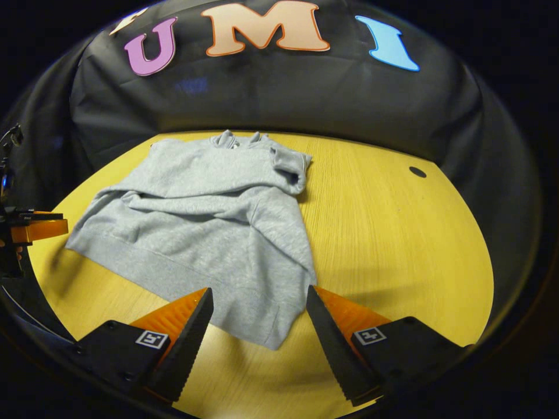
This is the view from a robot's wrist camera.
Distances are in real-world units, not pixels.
* **the spot at (189, 175) ↔ the spot at (391, 274) distance:** 36.6 cm.
* **the spot at (156, 337) ↔ the spot at (292, 259) distance:** 16.1 cm.
* **the spot at (322, 96) ↔ the spot at (365, 155) distance:** 22.6 cm.
* **the spot at (156, 337) depth value:** 5.3 cm.
* **depth of the spot at (292, 259):** 19.7 cm.
* **estimated depth of the spot at (322, 96):** 42.9 cm.
* **depth at the spot at (391, 274):** 18.5 cm.
